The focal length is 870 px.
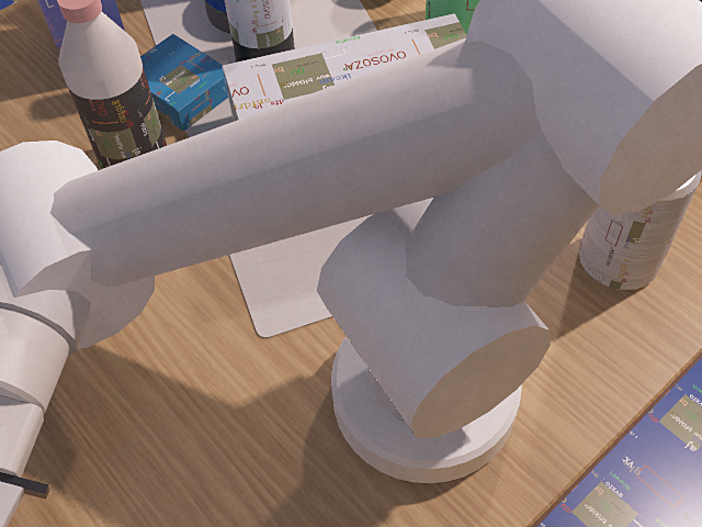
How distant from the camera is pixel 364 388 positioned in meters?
0.627

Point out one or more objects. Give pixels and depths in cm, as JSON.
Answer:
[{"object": "box", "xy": [183, 81], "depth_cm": 82.3}, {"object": "bottle", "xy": [108, 85], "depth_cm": 68.6}]

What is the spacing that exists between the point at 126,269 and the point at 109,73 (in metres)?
0.188

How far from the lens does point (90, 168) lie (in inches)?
25.28

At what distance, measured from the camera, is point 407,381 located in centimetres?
51.0

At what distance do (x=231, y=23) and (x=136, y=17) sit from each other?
160 millimetres

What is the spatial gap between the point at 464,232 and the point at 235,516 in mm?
272

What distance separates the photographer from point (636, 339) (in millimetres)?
681

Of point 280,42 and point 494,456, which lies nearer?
point 494,456

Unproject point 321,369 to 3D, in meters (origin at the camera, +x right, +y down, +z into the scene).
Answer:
(-0.022, 0.082, 0.676)

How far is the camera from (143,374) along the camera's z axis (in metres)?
0.679

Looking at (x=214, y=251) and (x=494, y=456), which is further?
(x=494, y=456)

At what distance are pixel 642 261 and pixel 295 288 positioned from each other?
27.4cm

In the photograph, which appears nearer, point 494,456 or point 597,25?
point 597,25

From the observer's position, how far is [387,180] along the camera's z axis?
0.488 meters

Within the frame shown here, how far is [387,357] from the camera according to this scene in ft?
1.710

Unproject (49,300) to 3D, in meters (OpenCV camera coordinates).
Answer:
(-0.198, 0.024, 0.574)

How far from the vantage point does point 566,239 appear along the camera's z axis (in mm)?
491
